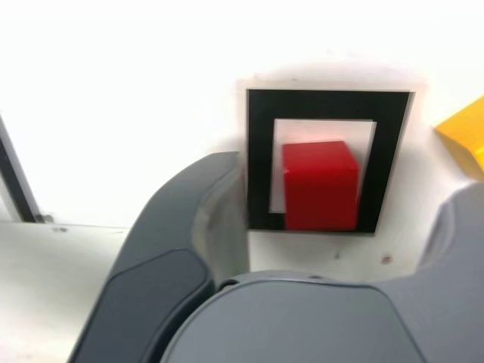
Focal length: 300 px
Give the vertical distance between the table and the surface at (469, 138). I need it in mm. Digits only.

27

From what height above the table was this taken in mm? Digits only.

187

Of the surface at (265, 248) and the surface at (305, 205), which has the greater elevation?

surface at (305, 205)

